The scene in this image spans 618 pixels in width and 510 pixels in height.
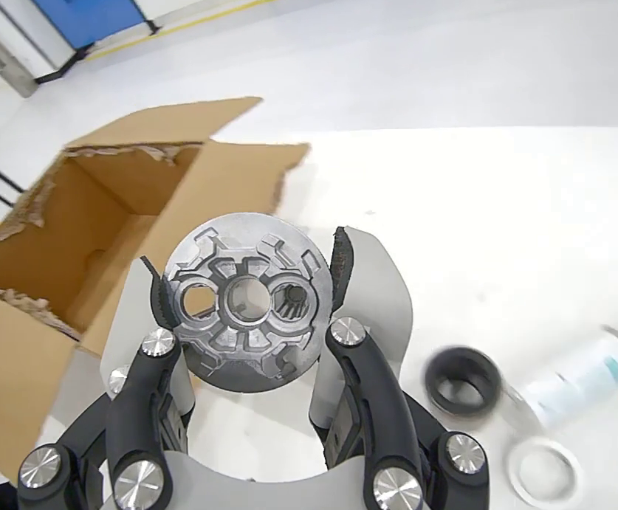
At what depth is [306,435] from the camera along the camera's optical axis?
1.112ft

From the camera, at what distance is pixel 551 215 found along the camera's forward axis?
0.368m

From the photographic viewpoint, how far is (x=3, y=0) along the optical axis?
10.296ft

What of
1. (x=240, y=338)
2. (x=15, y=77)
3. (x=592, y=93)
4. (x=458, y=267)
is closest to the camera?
(x=240, y=338)

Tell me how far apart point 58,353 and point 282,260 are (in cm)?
26.0

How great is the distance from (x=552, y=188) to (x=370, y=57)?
5.662 ft

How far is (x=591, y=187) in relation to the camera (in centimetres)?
36.8

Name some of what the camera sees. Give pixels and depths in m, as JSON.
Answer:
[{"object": "metal disc", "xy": [246, 311], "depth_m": 0.130}]

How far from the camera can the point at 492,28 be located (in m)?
1.593

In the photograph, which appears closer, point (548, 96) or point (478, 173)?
point (478, 173)

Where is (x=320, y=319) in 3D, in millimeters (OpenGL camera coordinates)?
(2, -23, -126)

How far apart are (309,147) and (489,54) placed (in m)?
1.605

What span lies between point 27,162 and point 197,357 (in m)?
3.460

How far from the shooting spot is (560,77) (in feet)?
4.291

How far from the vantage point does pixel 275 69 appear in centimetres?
212.5

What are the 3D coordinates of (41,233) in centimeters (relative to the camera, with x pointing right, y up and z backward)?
(-39.4, 3.0, -48.6)

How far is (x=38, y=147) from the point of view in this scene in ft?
9.012

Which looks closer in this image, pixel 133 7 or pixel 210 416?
pixel 210 416
